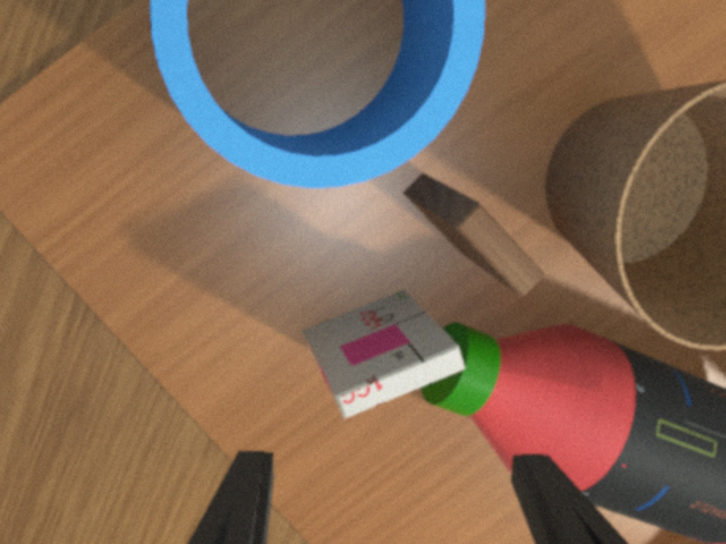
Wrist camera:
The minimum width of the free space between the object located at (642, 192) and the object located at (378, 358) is 0.052 m.
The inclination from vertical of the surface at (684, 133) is 90 degrees.
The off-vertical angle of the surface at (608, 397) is 59 degrees.
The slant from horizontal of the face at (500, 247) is 0 degrees.
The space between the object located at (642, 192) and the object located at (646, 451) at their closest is 0.018 m.
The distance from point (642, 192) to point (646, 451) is 0.095 m.
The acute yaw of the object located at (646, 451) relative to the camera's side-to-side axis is 26 degrees.
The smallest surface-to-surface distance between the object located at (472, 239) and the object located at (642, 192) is 0.019 m.
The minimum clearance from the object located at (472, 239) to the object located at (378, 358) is 0.025 m.
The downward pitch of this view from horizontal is 67 degrees.
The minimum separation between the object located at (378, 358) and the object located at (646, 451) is 0.007 m.
